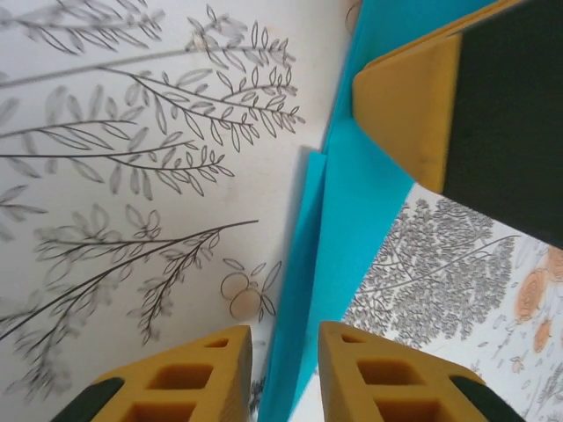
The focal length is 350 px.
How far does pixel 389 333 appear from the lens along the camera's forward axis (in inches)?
5.46

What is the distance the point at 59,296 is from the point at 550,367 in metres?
0.286

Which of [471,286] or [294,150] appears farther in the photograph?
[471,286]

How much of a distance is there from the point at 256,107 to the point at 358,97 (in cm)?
3.2

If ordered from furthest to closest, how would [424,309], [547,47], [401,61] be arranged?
1. [424,309]
2. [401,61]
3. [547,47]

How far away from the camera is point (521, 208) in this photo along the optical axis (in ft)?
0.256

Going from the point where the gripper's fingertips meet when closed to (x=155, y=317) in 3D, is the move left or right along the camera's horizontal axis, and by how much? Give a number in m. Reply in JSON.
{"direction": "left", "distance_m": 0.034}

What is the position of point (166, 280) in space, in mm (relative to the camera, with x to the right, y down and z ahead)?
(-29, 18, 91)

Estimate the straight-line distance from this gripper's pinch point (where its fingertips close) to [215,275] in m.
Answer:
0.026

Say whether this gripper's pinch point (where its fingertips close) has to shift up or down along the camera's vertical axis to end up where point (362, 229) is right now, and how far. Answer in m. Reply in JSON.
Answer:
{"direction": "up", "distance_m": 0.029}

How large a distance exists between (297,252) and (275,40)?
62 mm

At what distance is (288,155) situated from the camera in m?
0.103

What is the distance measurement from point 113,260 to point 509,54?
0.096 metres

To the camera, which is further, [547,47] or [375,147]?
[375,147]

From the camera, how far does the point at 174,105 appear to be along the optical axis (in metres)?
0.085

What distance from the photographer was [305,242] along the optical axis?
0.359 ft

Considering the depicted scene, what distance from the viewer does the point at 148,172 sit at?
84 millimetres

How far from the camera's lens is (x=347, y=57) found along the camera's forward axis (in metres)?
0.108

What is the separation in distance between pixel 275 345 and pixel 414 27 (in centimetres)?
11.6

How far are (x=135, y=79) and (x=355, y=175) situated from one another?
0.071 m

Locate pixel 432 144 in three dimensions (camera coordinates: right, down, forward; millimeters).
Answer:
(37, -16, 82)

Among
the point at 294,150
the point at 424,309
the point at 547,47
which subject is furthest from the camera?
the point at 424,309

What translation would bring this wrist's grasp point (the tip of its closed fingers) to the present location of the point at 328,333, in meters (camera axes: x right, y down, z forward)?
(0.010, -0.005, -0.010)

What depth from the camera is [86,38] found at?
0.243 ft

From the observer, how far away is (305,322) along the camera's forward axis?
4.46 inches

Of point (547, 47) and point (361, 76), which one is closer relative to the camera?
point (547, 47)

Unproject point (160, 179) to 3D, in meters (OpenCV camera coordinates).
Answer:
(-0.029, -0.008, 0.086)
